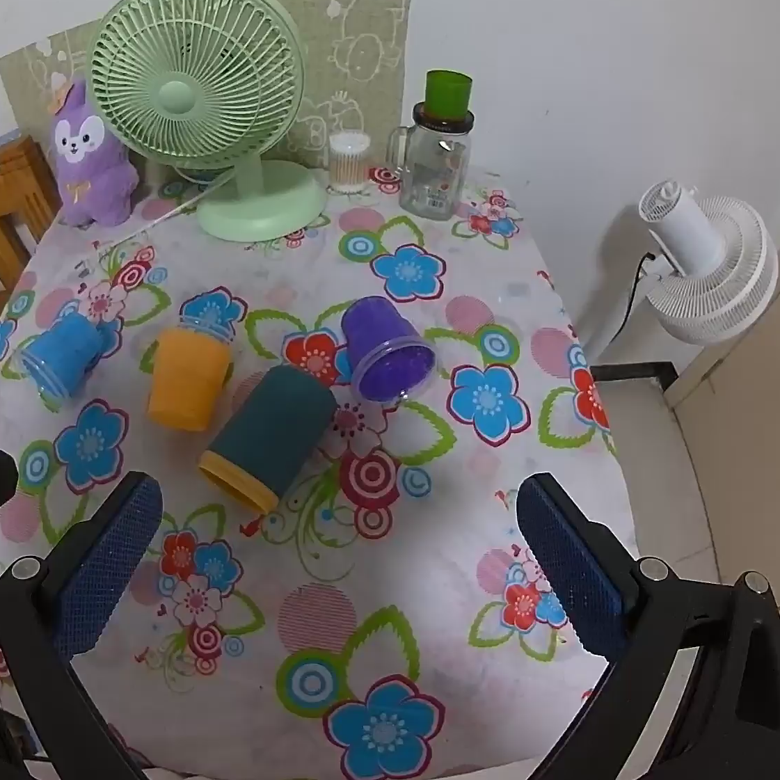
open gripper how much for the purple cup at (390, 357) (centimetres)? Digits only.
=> 6.4
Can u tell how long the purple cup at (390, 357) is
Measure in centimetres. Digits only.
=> 9.0
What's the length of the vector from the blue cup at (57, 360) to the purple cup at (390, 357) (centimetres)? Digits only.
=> 30.7
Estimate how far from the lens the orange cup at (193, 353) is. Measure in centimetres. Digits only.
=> 33.8
